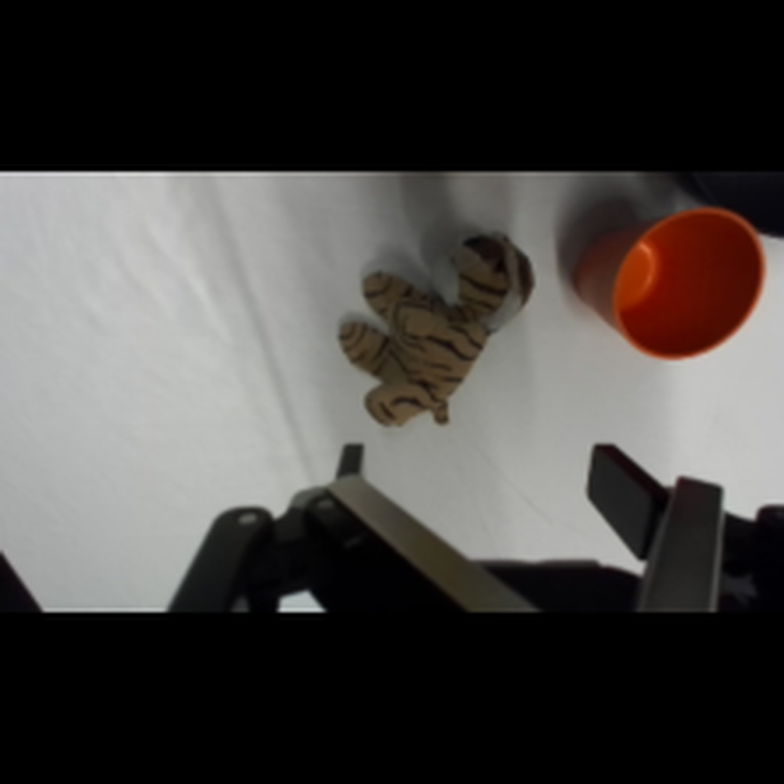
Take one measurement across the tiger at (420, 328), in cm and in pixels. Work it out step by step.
Physical span ≈ 12.5 cm
Edges: (368, 406), (484, 235)
Span in pixels = √((484 − 368)² + (406 − 235)²) = 207 px
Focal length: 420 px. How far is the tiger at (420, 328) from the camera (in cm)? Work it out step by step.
Distance from the camera = focal length × physical span ÷ span in pixels = 420 × 12.5 ÷ 207 = 25.4 cm
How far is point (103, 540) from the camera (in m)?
0.388
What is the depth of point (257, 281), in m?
0.307
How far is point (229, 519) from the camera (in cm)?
10.1
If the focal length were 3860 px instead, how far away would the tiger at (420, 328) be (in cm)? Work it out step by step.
Distance from the camera = focal length × physical span ÷ span in pixels = 3860 × 12.5 ÷ 207 = 233.1 cm
